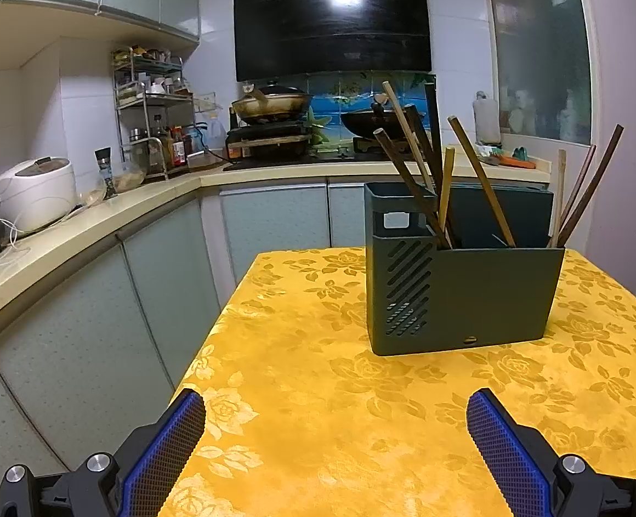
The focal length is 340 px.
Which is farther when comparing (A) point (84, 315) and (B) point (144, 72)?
(B) point (144, 72)

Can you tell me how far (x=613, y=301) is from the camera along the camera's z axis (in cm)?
37.3

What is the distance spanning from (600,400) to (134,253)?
921mm

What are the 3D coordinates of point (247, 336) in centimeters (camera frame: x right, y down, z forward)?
(-8.3, 9.0, 38.2)

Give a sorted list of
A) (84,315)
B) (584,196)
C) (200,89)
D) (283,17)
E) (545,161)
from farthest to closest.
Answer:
(200,89) → (283,17) → (545,161) → (84,315) → (584,196)

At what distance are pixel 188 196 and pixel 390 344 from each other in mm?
928

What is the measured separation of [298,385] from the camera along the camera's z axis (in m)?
0.301

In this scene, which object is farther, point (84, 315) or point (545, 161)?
point (545, 161)

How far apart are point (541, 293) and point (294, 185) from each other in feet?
2.868

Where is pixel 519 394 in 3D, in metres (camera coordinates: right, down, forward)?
(0.186, 0.121, 0.253)

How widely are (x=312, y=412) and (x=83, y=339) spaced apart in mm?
553

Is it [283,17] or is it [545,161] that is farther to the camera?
[283,17]

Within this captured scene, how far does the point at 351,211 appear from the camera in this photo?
1.080 metres

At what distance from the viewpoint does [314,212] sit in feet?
3.601

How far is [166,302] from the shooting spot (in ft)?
2.961

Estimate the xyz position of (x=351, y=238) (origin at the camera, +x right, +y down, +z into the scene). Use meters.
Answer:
(0.109, -0.068, 1.116)

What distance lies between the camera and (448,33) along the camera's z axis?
1251 millimetres

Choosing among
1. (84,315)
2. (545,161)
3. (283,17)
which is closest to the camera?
(84,315)

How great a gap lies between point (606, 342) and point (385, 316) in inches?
11.54

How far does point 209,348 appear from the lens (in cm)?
36.5

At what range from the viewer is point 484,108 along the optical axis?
50.42 inches

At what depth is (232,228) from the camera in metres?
1.151

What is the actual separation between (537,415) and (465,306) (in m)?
0.129
